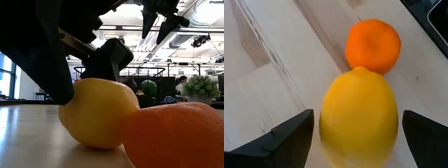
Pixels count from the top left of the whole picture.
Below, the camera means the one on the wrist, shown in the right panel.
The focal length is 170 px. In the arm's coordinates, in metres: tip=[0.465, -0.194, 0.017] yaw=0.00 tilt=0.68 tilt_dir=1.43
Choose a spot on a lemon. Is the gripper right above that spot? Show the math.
Lemon: at (358, 121)
Spot straight below the gripper: (362, 118)
Error right in the image: about -0.006 m
Error up in the image: about -0.004 m
Image right, in the arm's axes = (cos(yaw), sin(yaw)) = (cos(0.00), sin(0.00)) = (1.000, 0.000)
Image up, in the arm's axes = (-sin(yaw), cos(yaw)) = (0.000, 1.000)
Move = error right * image right + error up * image up = -0.006 * (1.000, 0.000) + (-0.004) * (0.000, 1.000) = (-0.006, -0.004) m
New position = tip + move = (0.465, -0.194) + (-0.006, -0.004) = (0.459, -0.198) m
Distance to move = sqrt((-0.006)^2 + (-0.004)^2) = 0.007 m
Lined up (within 0.02 m)? 0.007 < 0.02, so yes
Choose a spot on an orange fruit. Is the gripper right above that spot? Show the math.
Orange fruit: at (373, 45)
Spot straight below the gripper: (362, 118)
Error right in the image: about 0.008 m
Error up in the image: about 0.049 m
Image right, in the arm's axes = (cos(yaw), sin(yaw)) = (cos(0.00), sin(0.00)) = (1.000, 0.000)
Image up, in the arm's axes = (-sin(yaw), cos(yaw)) = (0.000, 1.000)
Move = error right * image right + error up * image up = 0.008 * (1.000, 0.000) + 0.049 * (0.000, 1.000) = (0.008, 0.049) m
New position = tip + move = (0.465, -0.194) + (0.008, 0.049) = (0.473, -0.145) m
Distance to move = sqrt(0.008^2 + 0.049^2) = 0.050 m
Lined up (within 0.02 m)? 0.050 >= 0.02, so no
